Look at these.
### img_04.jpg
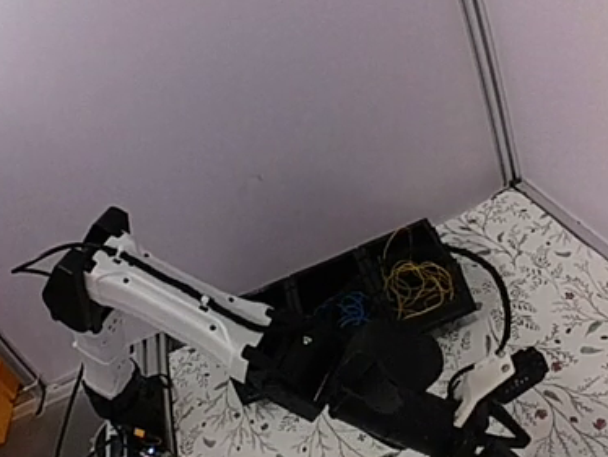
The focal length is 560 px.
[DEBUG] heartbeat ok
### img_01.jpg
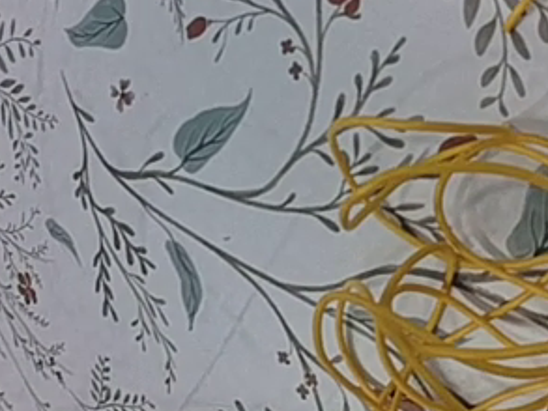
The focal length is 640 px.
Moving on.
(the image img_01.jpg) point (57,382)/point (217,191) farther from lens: point (57,382)
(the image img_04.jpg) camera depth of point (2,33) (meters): 0.72
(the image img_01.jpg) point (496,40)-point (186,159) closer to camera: point (496,40)
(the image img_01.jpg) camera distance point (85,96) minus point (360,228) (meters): 0.06
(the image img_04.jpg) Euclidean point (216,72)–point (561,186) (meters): 0.60
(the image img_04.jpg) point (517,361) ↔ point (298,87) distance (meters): 0.58
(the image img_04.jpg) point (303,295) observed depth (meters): 0.86
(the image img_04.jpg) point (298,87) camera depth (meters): 0.87
